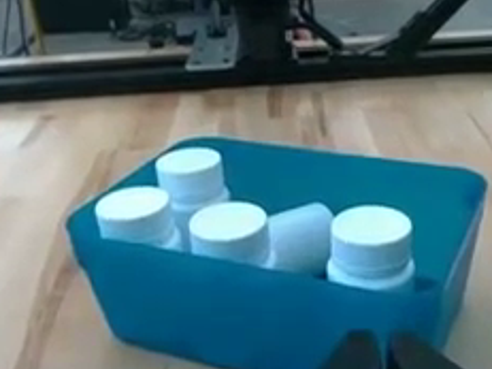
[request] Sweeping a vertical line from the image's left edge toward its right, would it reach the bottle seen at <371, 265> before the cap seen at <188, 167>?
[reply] No.
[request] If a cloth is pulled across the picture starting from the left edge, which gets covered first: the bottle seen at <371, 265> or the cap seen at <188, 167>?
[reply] The cap.
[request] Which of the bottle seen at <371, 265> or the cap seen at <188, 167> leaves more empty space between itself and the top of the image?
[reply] The bottle.
